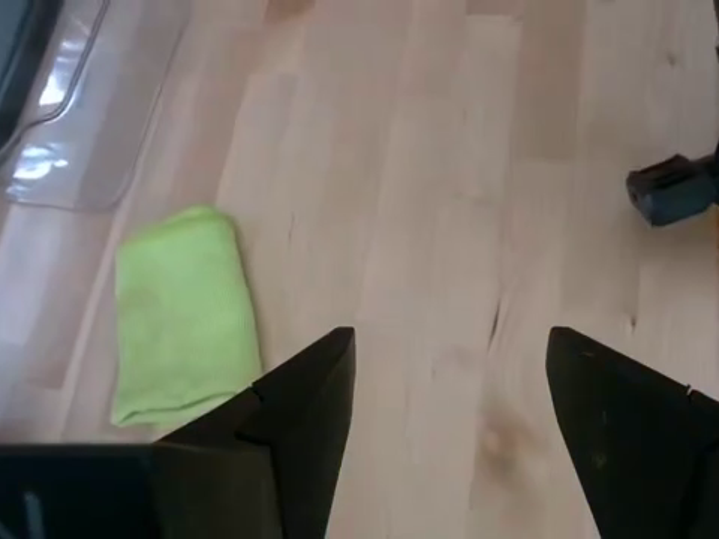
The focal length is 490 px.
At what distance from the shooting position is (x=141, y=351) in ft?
1.240

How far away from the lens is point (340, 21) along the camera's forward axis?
434 mm

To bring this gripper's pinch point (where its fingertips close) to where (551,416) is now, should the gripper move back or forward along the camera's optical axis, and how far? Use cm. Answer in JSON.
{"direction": "forward", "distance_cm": 19.0}

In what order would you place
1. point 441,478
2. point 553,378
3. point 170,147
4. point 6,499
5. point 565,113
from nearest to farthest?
point 6,499
point 553,378
point 441,478
point 565,113
point 170,147

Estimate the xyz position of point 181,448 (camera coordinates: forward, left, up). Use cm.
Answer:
(4.3, 1.5, -1.6)

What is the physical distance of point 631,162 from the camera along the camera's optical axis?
327 mm

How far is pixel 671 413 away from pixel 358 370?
0.943ft

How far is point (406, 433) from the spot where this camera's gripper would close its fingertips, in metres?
0.232

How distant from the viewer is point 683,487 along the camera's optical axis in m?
0.059

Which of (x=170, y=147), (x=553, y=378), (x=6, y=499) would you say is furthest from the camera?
(x=170, y=147)

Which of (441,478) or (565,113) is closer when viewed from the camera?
(441,478)

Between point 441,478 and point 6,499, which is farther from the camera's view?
point 441,478

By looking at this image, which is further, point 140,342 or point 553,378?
point 140,342

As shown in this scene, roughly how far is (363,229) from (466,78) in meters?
0.149

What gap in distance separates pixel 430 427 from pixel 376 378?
0.163 ft

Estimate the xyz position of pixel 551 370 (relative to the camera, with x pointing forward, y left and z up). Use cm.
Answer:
(10.2, -4.2, -2.2)

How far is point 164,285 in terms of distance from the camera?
38.6cm

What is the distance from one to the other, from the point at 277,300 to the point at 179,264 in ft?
0.267

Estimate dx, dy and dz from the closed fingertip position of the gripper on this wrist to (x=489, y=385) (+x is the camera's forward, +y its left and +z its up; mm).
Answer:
(206, -66, -57)

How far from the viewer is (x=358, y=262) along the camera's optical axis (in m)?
0.365

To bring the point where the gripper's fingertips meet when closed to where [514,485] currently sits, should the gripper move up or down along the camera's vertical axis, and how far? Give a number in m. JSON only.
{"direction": "down", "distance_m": 0.115}

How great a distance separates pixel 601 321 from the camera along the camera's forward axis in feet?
1.000

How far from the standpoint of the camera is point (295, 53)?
43.8cm

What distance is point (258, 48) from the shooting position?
451 millimetres

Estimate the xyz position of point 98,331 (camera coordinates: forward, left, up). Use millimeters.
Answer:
(414, 212, -51)

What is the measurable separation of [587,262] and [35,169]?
496 millimetres

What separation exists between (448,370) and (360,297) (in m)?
0.084
